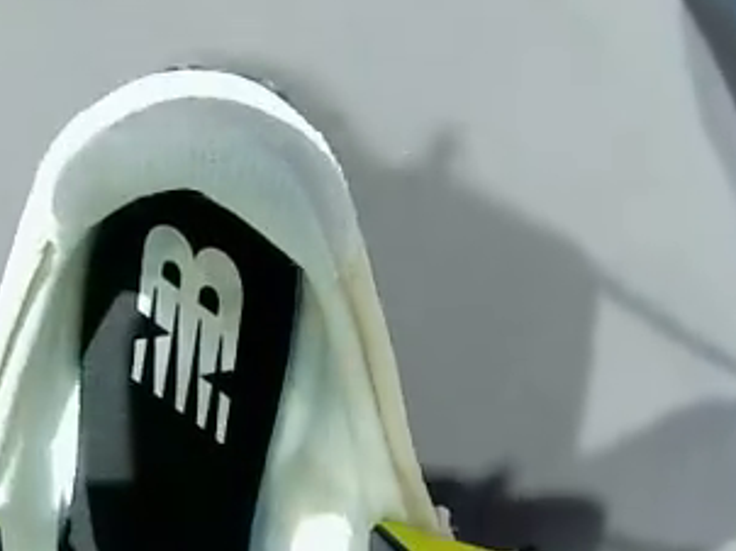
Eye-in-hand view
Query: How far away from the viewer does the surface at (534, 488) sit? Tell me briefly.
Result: It's roughly 0.213 meters from the lens.
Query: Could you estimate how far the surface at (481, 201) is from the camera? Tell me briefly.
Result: Depth: 0.207 meters.
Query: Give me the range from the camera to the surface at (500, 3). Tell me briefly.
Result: That's 0.216 meters.
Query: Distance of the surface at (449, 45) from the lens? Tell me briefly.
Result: The camera is 0.207 meters from the surface at (449, 45).
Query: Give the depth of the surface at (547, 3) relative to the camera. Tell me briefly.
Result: Somewhere near 0.225 meters.
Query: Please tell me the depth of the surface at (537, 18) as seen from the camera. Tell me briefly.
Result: The depth is 0.222 meters.
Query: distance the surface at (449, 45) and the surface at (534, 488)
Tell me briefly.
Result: 0.193 meters
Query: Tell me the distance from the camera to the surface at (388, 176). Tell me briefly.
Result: 0.196 meters.
